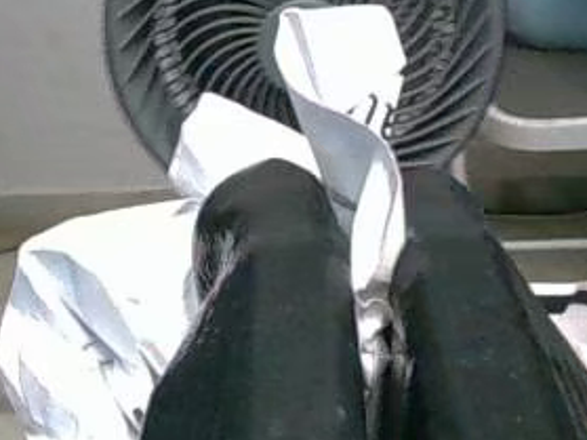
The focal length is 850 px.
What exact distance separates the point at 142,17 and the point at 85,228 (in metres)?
0.453

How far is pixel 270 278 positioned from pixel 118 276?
0.041 meters

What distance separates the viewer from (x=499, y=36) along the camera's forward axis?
1.770ft

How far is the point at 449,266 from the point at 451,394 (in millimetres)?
13

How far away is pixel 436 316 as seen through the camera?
6.8 centimetres

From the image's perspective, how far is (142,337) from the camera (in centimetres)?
9.9

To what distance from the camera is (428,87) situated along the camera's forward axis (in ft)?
1.812

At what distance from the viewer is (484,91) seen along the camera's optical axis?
0.550 metres

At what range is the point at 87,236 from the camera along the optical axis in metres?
0.107

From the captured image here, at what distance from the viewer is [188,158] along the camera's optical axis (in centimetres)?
11.1

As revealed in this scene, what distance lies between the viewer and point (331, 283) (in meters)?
0.067

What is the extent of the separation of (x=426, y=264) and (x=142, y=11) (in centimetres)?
49.3

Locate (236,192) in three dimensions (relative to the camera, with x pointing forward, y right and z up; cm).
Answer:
(8.6, -0.6, 0.3)

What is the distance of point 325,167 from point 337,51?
15 millimetres

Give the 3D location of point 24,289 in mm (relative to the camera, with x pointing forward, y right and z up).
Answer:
(106, -33, -9)

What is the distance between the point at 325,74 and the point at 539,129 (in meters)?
0.978

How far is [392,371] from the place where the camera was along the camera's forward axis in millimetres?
73

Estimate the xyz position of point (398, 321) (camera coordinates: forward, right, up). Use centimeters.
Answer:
(7.2, 0.9, -0.8)
